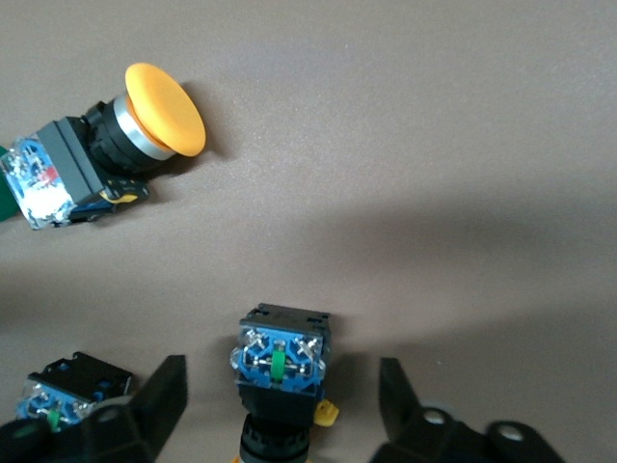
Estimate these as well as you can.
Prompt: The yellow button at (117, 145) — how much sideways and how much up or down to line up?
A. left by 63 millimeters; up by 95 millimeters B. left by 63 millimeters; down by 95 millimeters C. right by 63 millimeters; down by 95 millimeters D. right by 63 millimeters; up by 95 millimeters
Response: A.

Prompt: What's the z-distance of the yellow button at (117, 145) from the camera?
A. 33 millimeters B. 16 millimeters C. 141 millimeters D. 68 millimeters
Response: C.

